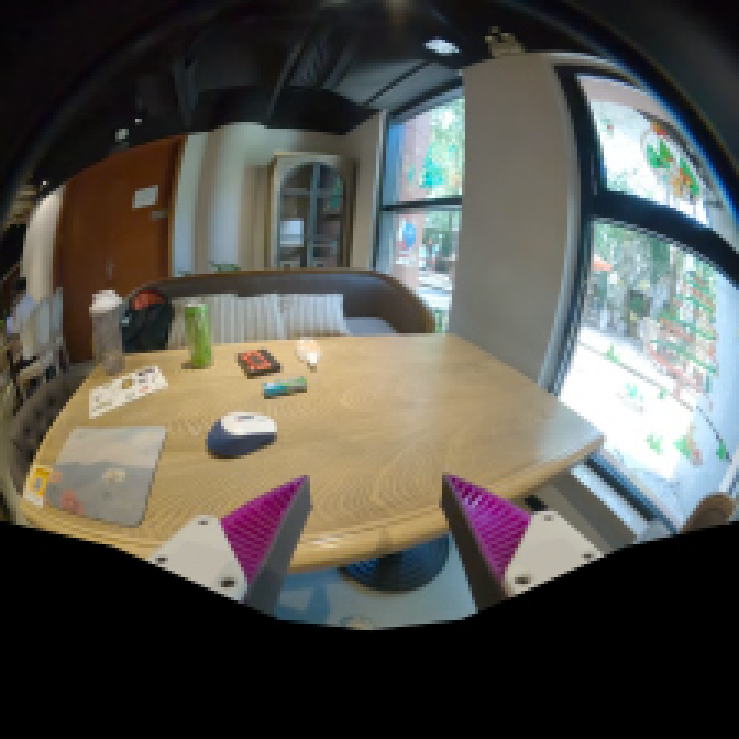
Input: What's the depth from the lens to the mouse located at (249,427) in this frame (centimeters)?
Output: The mouse located at (249,427) sits about 39 cm away.
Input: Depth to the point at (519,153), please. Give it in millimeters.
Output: Roughly 935 mm from the viewpoint.
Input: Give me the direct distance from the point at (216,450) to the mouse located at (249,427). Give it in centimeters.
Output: My estimate is 6 cm.
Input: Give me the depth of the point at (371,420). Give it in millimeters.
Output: The depth is 481 mm.
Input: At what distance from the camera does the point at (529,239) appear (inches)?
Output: 41 in or so.
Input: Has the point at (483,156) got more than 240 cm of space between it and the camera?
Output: no
